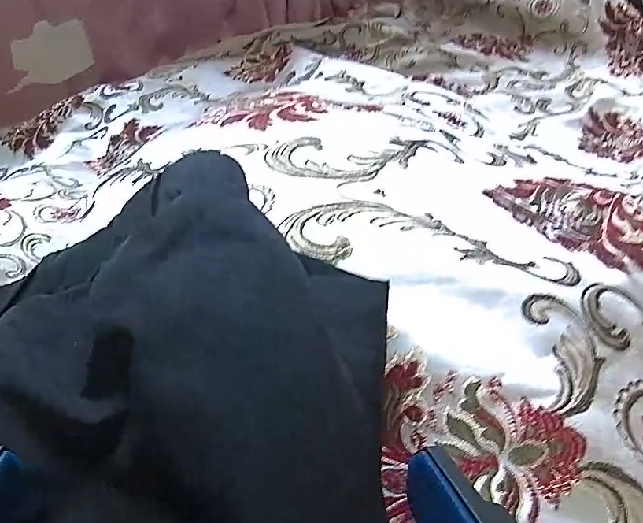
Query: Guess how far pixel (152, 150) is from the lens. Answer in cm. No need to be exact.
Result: I'd estimate 47 cm.
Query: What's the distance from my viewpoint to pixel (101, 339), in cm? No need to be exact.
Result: Approximately 13 cm.
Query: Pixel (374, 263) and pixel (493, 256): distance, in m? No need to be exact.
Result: About 0.07 m.
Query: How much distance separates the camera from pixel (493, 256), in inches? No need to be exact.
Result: Depth: 11 in.
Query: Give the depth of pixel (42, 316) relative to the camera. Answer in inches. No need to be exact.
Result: I'd estimate 6 in.
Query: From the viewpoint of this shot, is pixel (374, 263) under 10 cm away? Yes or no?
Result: no
